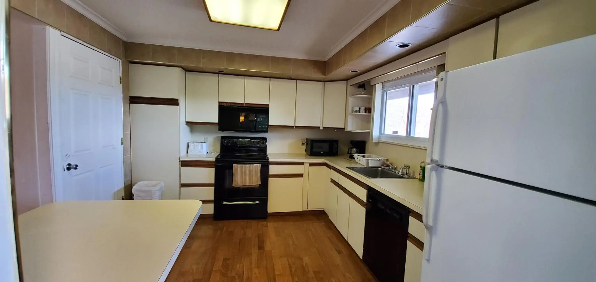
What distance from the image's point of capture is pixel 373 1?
1.59 meters

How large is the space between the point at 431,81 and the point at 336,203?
1.71m

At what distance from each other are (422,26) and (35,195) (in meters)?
2.87

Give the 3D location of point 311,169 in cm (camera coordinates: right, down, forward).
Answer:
(19, 41, 312)

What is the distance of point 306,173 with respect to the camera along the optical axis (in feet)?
10.2

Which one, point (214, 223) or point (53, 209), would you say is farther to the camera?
point (214, 223)

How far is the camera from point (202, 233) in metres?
2.58

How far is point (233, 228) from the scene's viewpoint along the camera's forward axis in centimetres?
273

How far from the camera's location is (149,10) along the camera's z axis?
73.2 inches

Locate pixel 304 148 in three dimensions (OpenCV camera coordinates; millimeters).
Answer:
(115, 125, 3639)

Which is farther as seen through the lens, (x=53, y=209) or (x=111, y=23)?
(x=111, y=23)

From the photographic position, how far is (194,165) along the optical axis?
9.39 feet

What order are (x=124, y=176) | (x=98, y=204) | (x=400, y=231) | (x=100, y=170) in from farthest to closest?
1. (x=124, y=176)
2. (x=100, y=170)
3. (x=400, y=231)
4. (x=98, y=204)

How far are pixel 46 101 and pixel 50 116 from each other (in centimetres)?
11

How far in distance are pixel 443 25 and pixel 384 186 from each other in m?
1.19

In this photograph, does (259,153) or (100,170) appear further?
(259,153)

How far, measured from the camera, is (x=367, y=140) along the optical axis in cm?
319

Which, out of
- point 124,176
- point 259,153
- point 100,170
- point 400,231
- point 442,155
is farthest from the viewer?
point 259,153

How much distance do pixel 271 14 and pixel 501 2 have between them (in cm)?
142

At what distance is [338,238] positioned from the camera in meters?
2.60

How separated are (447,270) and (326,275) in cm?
121

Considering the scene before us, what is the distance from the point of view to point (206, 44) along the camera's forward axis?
2.61 meters

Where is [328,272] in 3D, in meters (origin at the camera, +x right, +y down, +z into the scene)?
(0.29, 1.22, 2.00)
